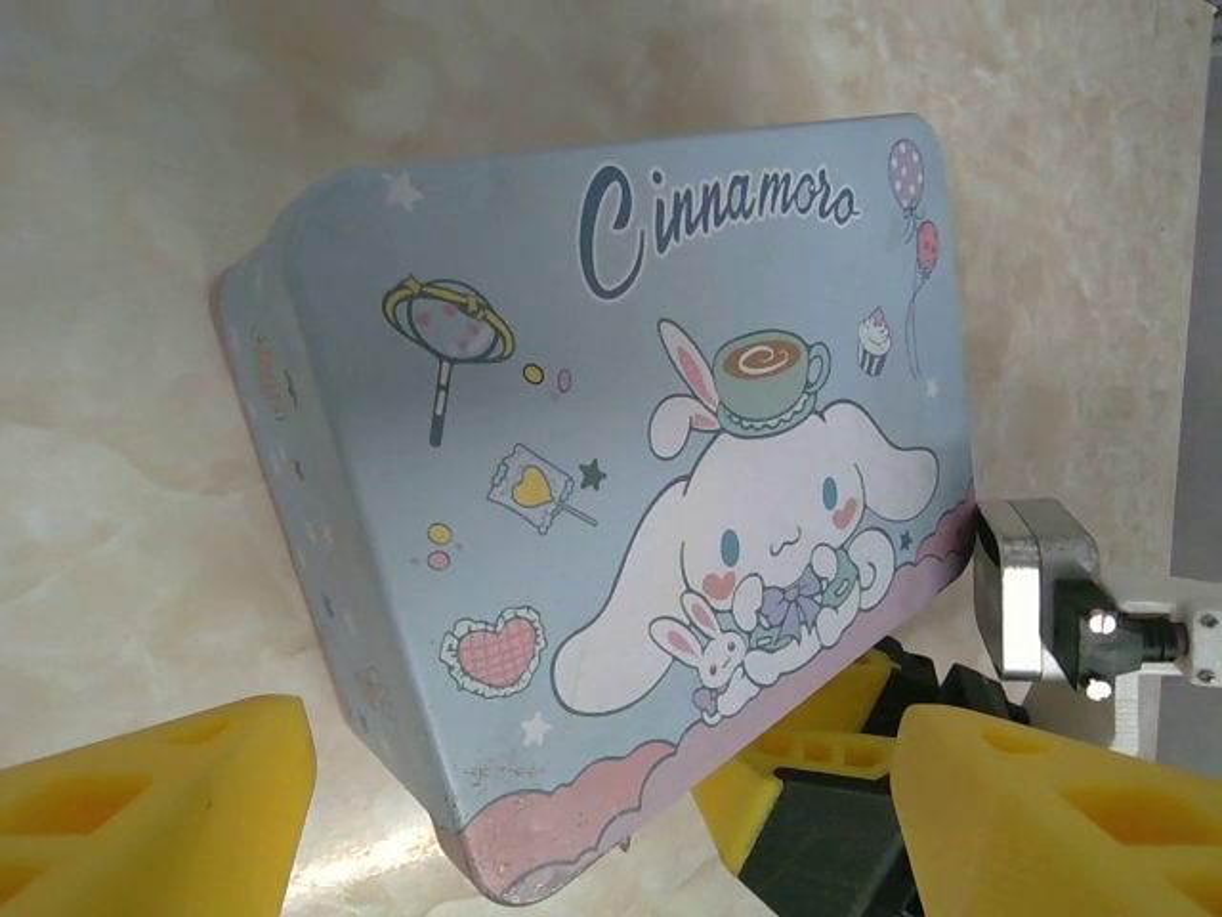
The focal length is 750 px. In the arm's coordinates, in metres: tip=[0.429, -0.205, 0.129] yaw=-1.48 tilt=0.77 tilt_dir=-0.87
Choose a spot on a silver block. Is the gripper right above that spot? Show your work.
Silver block: at (1043, 591)
Where the gripper would land: (458, 664)
Gap right in the image ≈ 0.146 m
Gap up in the image ≈ -0.001 m
Image right, in the arm's axes = (cos(yaw), sin(yaw)) = (cos(-1.48), sin(-1.48)) = (0.091, -0.996)
Image up, in the arm's axes = (-sin(yaw), cos(yaw)) = (0.996, 0.091)
Move = gap right × image right + gap up × image up = 0.146 × (0.091, -0.996) + (-0.001) × (0.996, 0.091) = (0.012, -0.146) m
Target = tip + move = (0.429, -0.205) + (0.012, -0.146) = (0.441, -0.351) m
Length of the move = √(0.012² + (-0.146)²) = 0.146 m
Lined up (within 0.02 m)? 0.146 ≥ 0.02, so no
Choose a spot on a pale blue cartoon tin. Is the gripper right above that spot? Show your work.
Pale blue cartoon tin: at (631, 440)
Where the gripper would land: (458, 664)
Gap right in the image ≈ 0.033 m
Gap up in the image ≈ 0.036 m
Image right, in the arm's axes = (cos(yaw), sin(yaw)) = (cos(-1.48), sin(-1.48)) = (0.091, -0.996)
Image up, in the arm's axes = (-sin(yaw), cos(yaw)) = (0.996, 0.091)
Move = gap right × image right + gap up × image up = 0.033 × (0.091, -0.996) + 0.036 × (0.996, 0.091) = (0.039, -0.030) m
Target = tip + move = (0.429, -0.205) + (0.039, -0.030) = (0.468, -0.235) m
Length of the move = √(0.039² + (-0.030)²) = 0.049 m
Lined up (within 0.02 m)? 0.049 ≥ 0.02, so no
